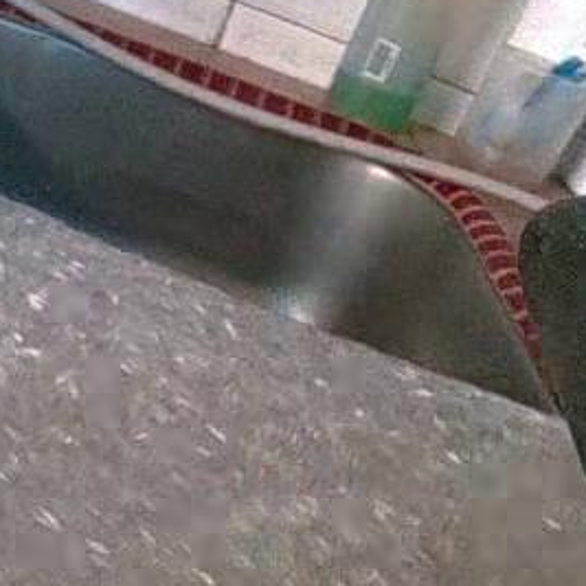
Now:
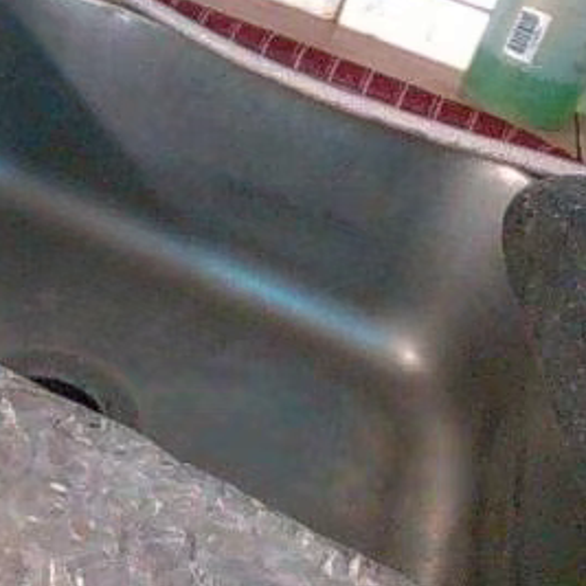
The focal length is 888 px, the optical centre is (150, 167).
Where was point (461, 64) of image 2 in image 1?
[323, 82]
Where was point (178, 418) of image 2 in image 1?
hidden
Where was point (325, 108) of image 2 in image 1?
[236, 121]
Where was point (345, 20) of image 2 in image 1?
[225, 45]
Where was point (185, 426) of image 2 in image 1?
hidden
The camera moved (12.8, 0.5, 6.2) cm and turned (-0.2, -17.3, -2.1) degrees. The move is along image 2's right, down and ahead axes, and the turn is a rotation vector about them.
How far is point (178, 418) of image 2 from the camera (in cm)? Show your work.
In image 1: hidden, so can't triangulate
Depth ~ 45.0 cm
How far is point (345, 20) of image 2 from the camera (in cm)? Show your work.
In image 1: (225, 45)
Lens distortion: small
Corrected for the turn = (225, 45) rotated by (0.2, 17.3, 2.1) degrees = (516, 41)
Shift in x = 516 - 345 = 171 px
Pixels from centre = 516 - 150 = 366 px
Depth = (focal length * move right - pixels from centre * move ahead) / shift = (888 * 12.8 - 366 * 6.2) / 171 = (11366.4 - 2269.2) / 171 = 9097.2 / 171 = 53.2 cm
